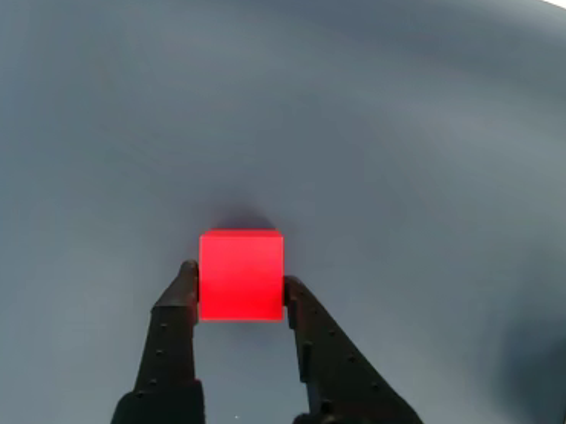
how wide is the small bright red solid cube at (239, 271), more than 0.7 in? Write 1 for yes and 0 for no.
1
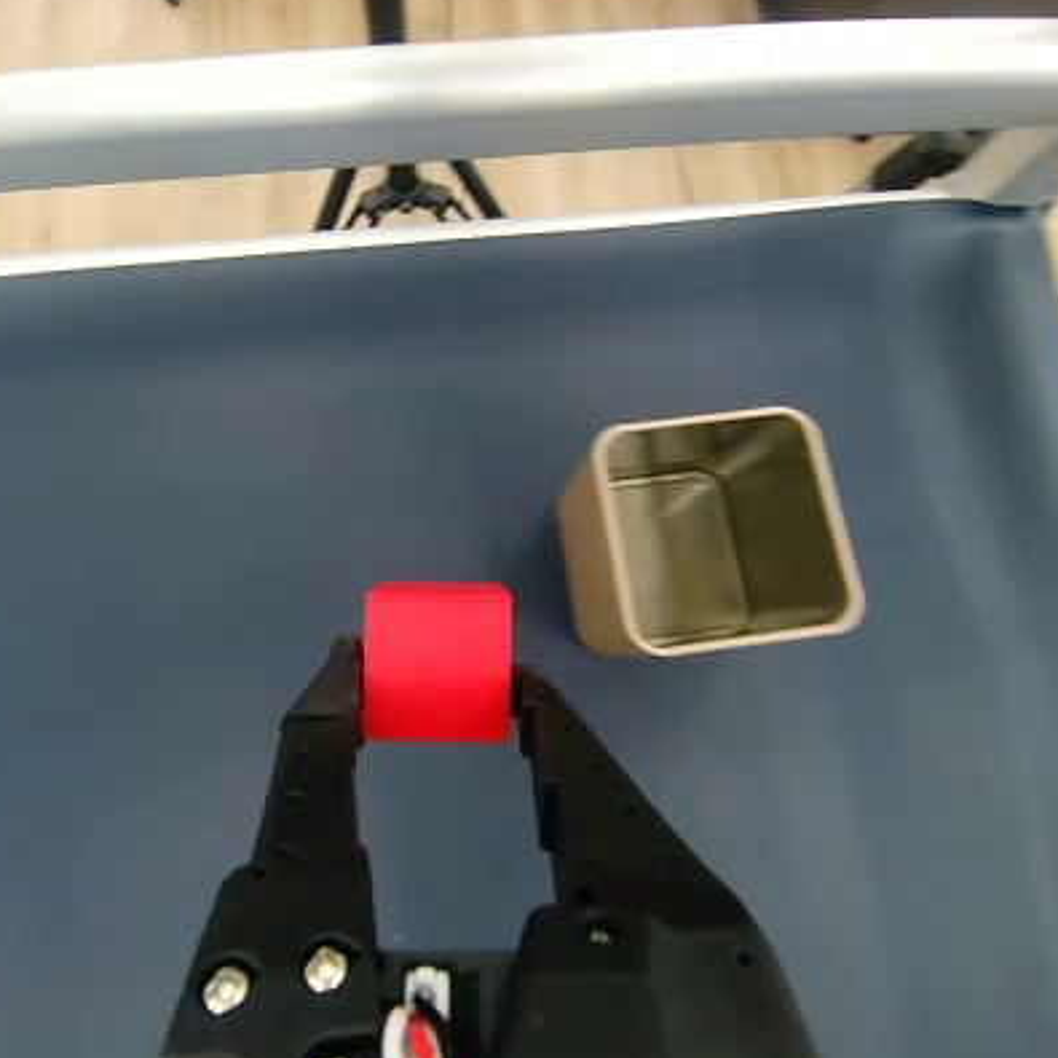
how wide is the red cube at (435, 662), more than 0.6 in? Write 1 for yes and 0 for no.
1
